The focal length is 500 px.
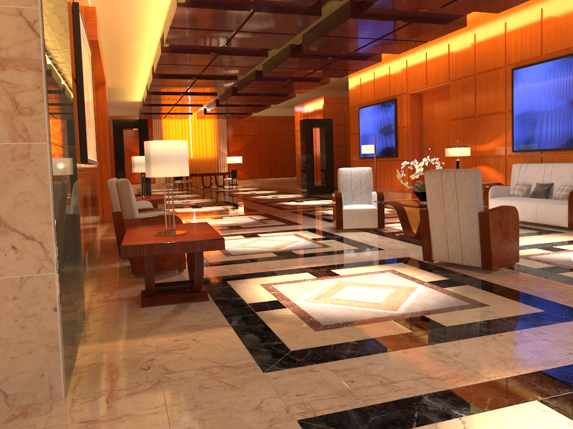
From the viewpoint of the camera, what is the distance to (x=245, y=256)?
226 inches

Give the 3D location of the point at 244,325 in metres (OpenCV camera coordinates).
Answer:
(-0.28, 0.87, 3.28)

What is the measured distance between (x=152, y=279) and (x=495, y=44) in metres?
7.91

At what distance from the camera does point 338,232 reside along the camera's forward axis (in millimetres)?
7524

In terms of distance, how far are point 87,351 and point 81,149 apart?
2231mm

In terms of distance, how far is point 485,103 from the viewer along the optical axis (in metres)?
9.32

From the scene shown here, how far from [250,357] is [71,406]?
921 millimetres

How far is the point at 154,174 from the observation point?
3760mm

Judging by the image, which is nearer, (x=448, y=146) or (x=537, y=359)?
(x=537, y=359)

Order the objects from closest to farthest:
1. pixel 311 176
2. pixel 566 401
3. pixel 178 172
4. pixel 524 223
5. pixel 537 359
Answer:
pixel 566 401
pixel 537 359
pixel 178 172
pixel 524 223
pixel 311 176

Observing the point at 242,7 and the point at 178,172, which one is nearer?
the point at 178,172

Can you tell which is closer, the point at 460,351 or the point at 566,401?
the point at 566,401

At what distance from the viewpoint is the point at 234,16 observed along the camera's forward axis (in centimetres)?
739

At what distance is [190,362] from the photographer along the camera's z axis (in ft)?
8.84

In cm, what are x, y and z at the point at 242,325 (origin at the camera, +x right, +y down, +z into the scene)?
(-29, 87, 329)

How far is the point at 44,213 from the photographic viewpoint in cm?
225

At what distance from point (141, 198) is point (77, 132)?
169 inches

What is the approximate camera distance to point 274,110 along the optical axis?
27.8 metres

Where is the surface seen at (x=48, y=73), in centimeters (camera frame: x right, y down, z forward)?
(-111, -57, 231)

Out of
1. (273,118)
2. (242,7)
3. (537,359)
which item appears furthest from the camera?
(273,118)

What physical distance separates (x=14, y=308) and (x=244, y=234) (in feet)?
17.5

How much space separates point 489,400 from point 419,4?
621 centimetres

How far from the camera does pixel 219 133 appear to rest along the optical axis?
2674 centimetres
